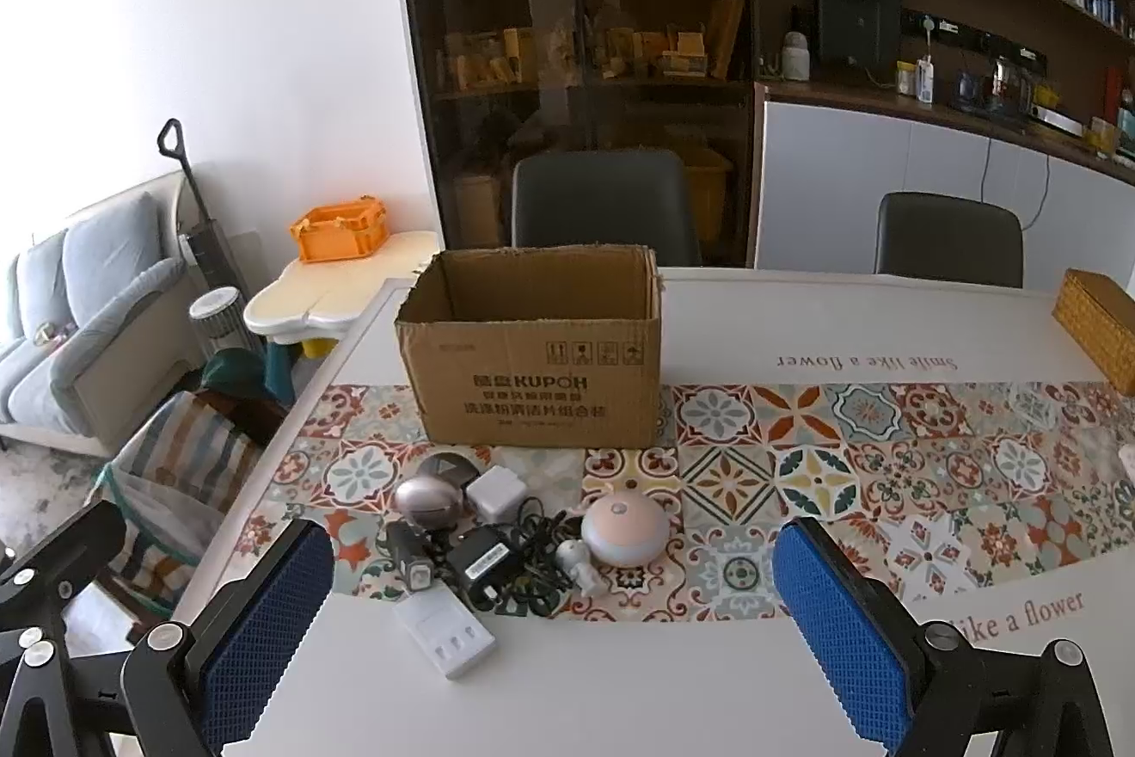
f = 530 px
measured distance the pink dome seen at column 623, row 526 to the white plug cube seen at column 496, row 492 (m): 0.113
distance from camera to the pink dome seen at column 623, row 526 (m): 0.397
shallower of the white table seen at column 589, row 727 and the open cardboard box seen at column 537, row 353: white table
foreground pick, the small white figurine seen at column 580, row 565 vs the white plug cube seen at column 496, row 492: small white figurine
the white flat charger seen at column 447, row 634 camera range (m): 0.348
the white plug cube seen at column 496, row 492 width (real) (m): 0.048
the pink dome seen at column 623, row 526 width across (m): 0.069
